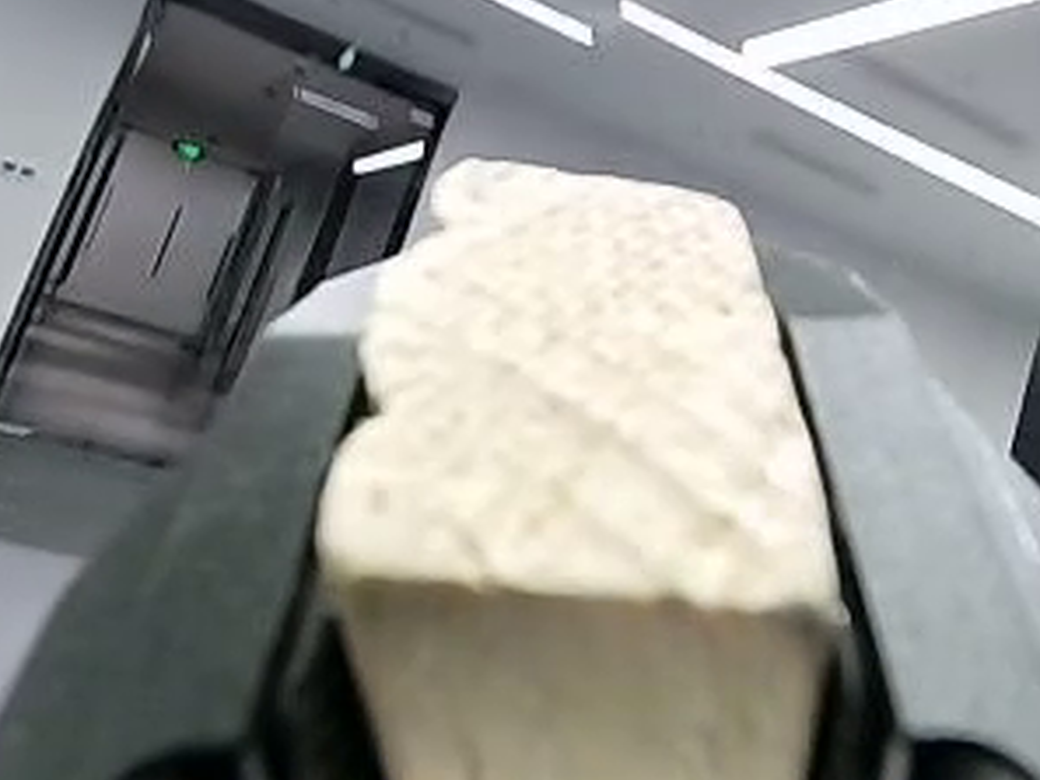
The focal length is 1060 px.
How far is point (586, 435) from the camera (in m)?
0.068
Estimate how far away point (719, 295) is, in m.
0.076
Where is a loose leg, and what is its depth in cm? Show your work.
Pixel: (558, 592)
Edges: (334, 605), (838, 605)
Apparent span = 838 - 334 = 504 px
Actual span ≈ 2.9 cm
Depth = focal length · actual span / apparent span = 1060 · 2.9 / 504 = 6.1 cm
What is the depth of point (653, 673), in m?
0.060
